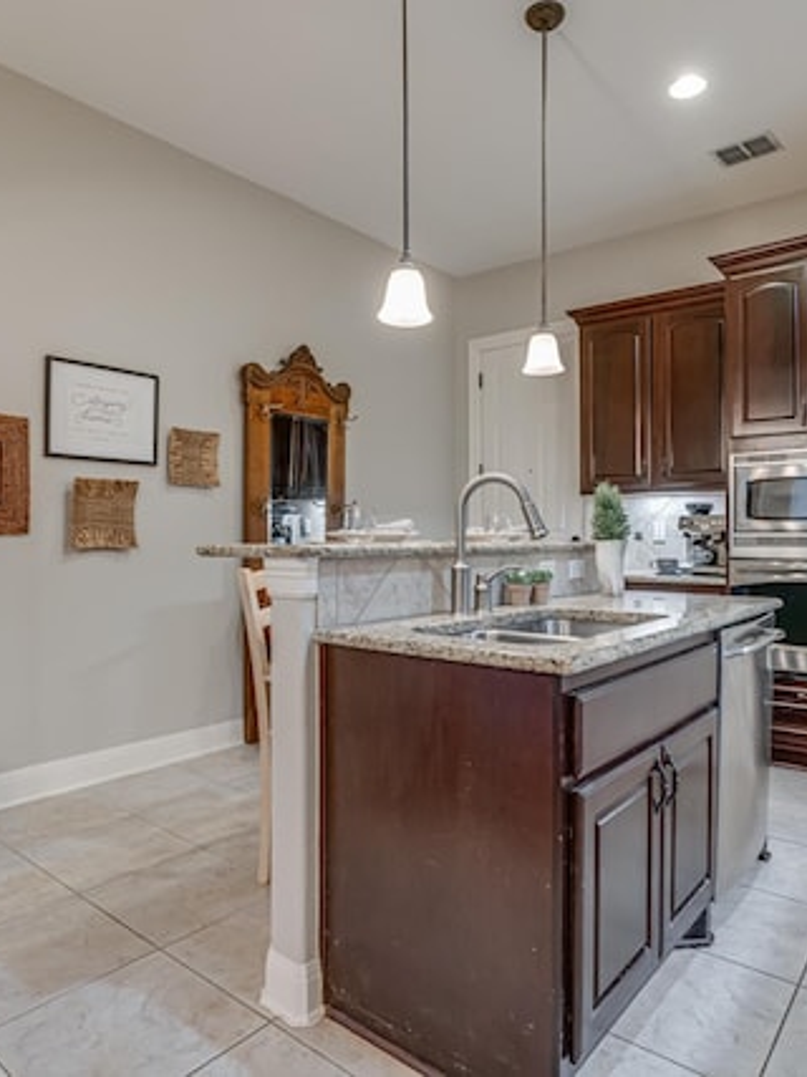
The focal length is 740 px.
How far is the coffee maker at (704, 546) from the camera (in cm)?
444.9
